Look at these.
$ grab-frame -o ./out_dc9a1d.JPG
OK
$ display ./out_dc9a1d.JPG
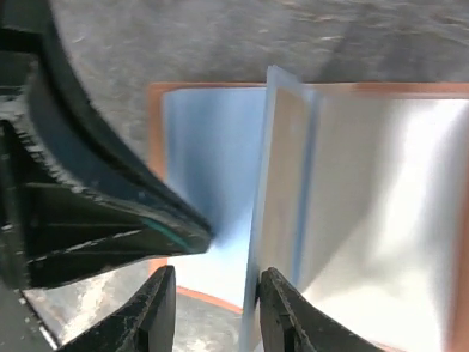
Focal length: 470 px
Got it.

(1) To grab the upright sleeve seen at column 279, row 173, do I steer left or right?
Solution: right
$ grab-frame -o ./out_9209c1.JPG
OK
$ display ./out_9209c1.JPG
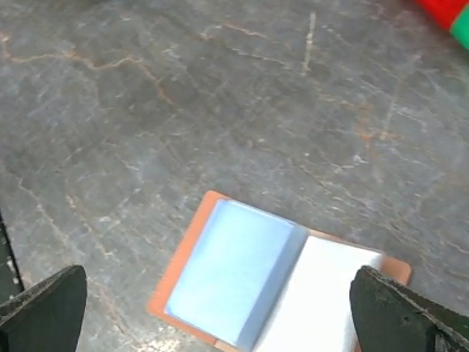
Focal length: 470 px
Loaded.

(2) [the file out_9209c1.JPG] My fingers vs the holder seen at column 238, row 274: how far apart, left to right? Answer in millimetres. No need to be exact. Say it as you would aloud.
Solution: fifteen millimetres right
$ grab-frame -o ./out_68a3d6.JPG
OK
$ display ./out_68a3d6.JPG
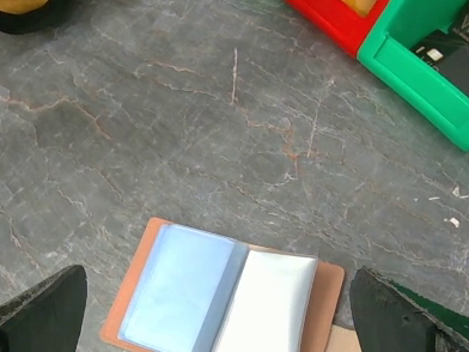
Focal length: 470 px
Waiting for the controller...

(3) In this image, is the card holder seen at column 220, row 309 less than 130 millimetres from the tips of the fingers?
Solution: no
